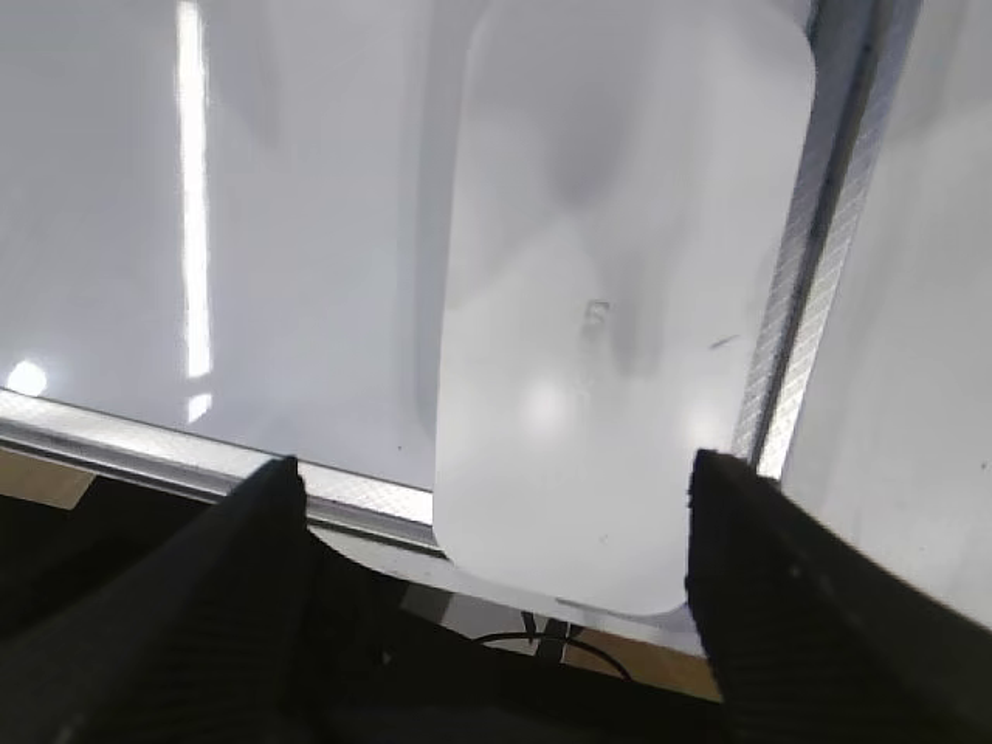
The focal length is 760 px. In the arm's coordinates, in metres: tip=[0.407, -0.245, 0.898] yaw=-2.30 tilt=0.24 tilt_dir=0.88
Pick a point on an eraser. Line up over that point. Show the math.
Eraser: pixel (620, 310)
Going straight down, the gripper lands at: (532, 392)
Offset right in the picture ≈ 0.016 m
Offset up in the picture ≈ 0.018 m
Picture right, in the arm's axes = (cos(yaw), sin(yaw)) = (cos(-2.30), sin(-2.30)) = (-0.666, -0.746)
Picture up, in the arm's axes = (-sin(yaw), cos(yaw)) = (0.746, -0.666)
Move = offset right · picture right + offset up · picture up = 0.016 · (-0.666, -0.746) + 0.018 · (0.746, -0.666) = (0.003, -0.024) m
Goal = tip + move = (0.407, -0.245) + (0.003, -0.024) = (0.410, -0.269) m
Length of the move = √(0.003² + (-0.024)²) = 0.024 m
Lined up to begin with (within 0.02 m)? 0.024 ≥ 0.02, so no
